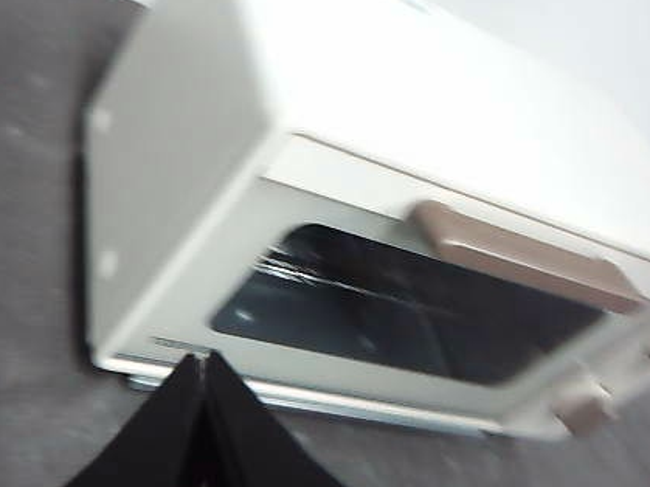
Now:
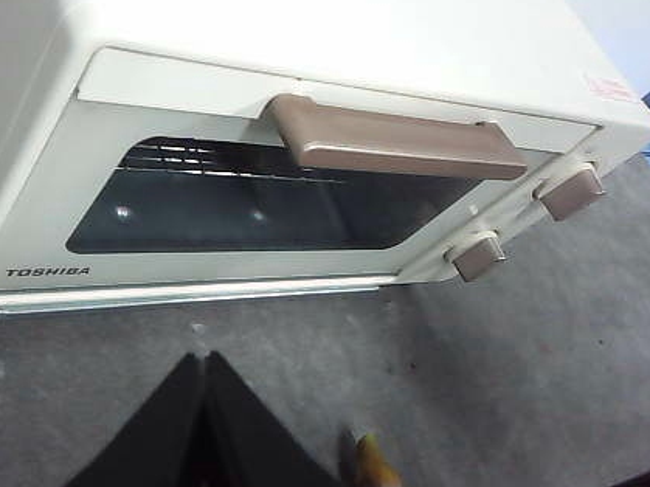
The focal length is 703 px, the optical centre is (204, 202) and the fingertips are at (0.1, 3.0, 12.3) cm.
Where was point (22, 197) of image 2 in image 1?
[190, 264]
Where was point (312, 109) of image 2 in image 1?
[453, 216]
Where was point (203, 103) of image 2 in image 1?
[361, 197]
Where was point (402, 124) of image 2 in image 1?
[531, 244]
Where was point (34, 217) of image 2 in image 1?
[193, 287]
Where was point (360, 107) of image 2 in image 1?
[495, 223]
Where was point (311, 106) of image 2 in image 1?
[452, 213]
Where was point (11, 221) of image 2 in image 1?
[174, 285]
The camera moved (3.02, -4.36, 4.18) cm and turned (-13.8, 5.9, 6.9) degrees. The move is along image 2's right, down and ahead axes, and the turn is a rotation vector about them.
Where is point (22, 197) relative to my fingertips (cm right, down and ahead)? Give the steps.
In image 1: (190, 264)
Lens distortion: small
Corrected for the turn = (190, 264) rotated by (13.8, -5.9, -6.9) degrees = (114, 99)
Shift in y = 99 − 197 = -98 px
Pixels from centre = 99 − 202 = -103 px
Depth = (focal length × move down − pixels from centre × move ahead) ÷ shift = (703 × (-4.36) − (-103) × 4.18) ÷ (-98) = (-3065.08 − (-430.54)) ÷ (-98) = -2634.54 ÷ (-98) = 26.9 cm
Right of the camera = (x − centre x) × depth ÷ focal length = (22 − 204) × 26.9 ÷ 703 = -7.0 cm
Down from the camera = (y − centre y) × depth ÷ focal length = (197 − 202) × 26.9 ÷ 703 = -0.2 cm
Offset = (right, down, depth) − fingertips = (-7.0, -0.2, 26.9) − (0.1, 3.0, 12.3) = (-7.1, -3.2, 14.6) cm
Between the fingers? no
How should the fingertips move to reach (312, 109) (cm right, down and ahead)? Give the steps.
In image 1: (453, 216)
Lens distortion: small
Corrected for the turn = (453, 216) rotated by (13.8, -5.9, -6.9) degrees = (370, 20)
Shift in y = 20 − 109 = -89 px
Pixels from centre = 20 − 202 = -182 px
Depth = (focal length × move down − pixels from centre × move ahead) ÷ shift = (703 × (-4.36) − (-182) × 4.18) ÷ (-89) = (-3065.08 − (-760.76)) ÷ (-89) = -2304.32 ÷ (-89) = 25.9 cm
Right of the camera = (x − centre x) × depth ÷ focal length = (312 − 204) × 25.9 ÷ 703 = 4.0 cm
Down from the camera = (y − centre y) × depth ÷ focal length = (109 − 202) × 25.9 ÷ 703 = -3.4 cm
Offset = (right, down, depth) − fingertips = (4.0, -3.4, 25.9) − (0.1, 3.0, 12.3) = (3.9, -6.4, 13.6) cm
Between the fingers? no
